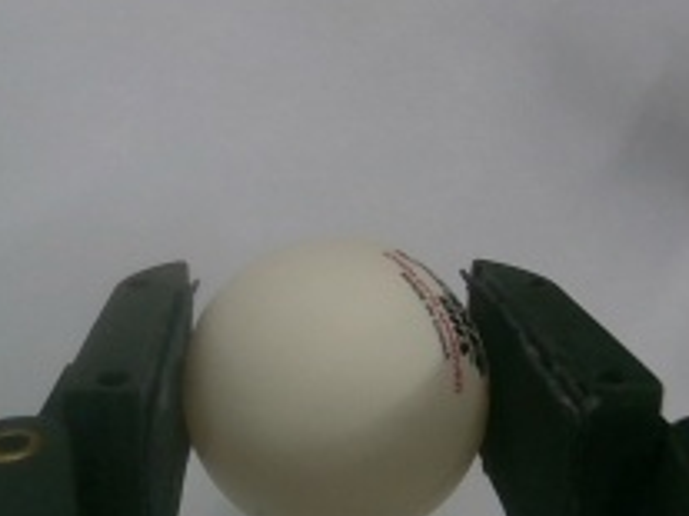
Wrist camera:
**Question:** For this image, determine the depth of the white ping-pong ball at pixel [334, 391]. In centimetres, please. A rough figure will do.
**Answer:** 7 centimetres

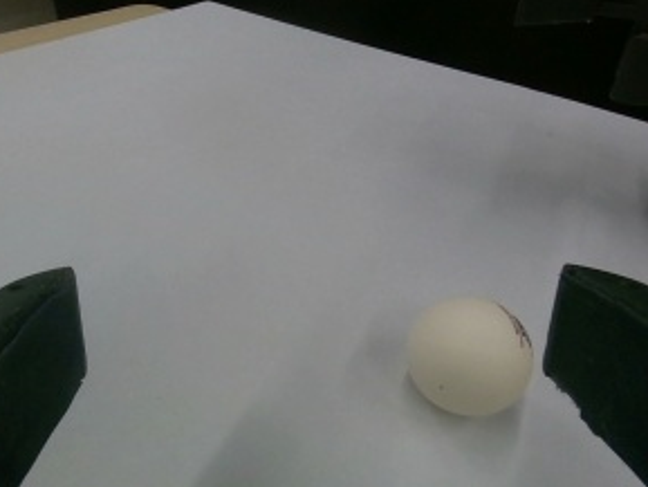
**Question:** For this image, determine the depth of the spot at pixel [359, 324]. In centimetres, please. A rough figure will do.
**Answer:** 20 centimetres

